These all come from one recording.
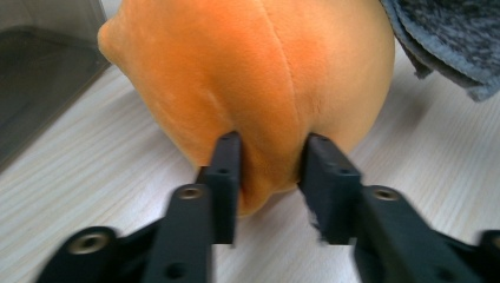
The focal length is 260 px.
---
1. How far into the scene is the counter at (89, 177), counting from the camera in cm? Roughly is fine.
about 15 centimeters
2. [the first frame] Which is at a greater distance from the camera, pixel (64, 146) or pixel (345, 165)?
pixel (64, 146)
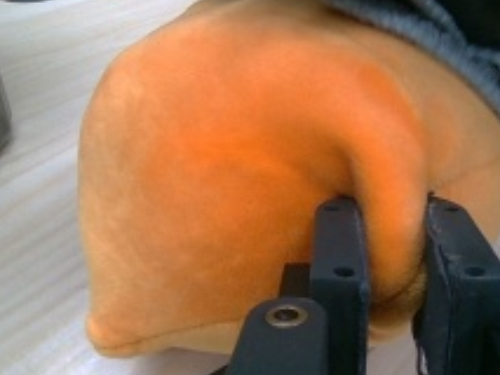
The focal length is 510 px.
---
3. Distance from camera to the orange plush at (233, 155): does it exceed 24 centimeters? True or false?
false
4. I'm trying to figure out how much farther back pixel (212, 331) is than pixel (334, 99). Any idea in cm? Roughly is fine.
about 4 centimeters
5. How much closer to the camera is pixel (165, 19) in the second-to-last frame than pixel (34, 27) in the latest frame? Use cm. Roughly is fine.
22 centimeters
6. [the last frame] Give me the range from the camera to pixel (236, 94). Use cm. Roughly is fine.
about 10 centimeters
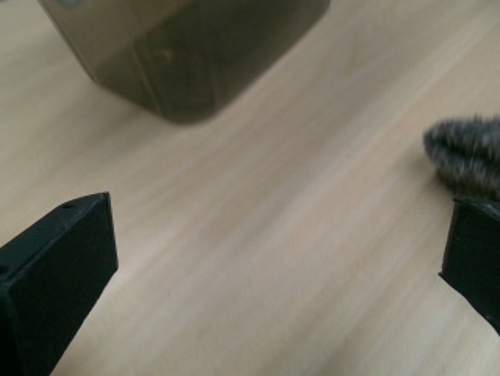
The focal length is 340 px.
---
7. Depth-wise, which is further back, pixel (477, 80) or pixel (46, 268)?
pixel (477, 80)
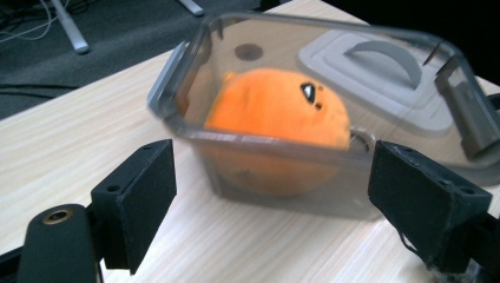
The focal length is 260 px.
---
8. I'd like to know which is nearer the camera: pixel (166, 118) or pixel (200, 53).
pixel (166, 118)
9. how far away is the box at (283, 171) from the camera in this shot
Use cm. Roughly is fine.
about 21 centimeters
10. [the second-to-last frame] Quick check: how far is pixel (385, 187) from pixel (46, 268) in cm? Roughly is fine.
about 17 centimeters
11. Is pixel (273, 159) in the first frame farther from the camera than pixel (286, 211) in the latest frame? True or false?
false
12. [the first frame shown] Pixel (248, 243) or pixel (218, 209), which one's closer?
pixel (218, 209)
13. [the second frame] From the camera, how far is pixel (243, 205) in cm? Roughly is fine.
about 10 centimeters
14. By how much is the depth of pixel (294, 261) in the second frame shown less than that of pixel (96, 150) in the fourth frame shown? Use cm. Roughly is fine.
20 centimeters
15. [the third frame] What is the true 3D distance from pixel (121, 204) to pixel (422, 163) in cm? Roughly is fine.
about 18 centimeters
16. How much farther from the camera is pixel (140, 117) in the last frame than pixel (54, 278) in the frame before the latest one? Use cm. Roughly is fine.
28 centimeters
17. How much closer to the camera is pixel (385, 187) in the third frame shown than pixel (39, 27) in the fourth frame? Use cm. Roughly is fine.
136 centimeters
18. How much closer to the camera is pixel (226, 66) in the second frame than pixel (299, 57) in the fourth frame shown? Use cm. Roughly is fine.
18 centimeters
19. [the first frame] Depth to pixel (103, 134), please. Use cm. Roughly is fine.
about 17 centimeters
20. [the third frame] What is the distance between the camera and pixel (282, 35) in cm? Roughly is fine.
about 25 centimeters
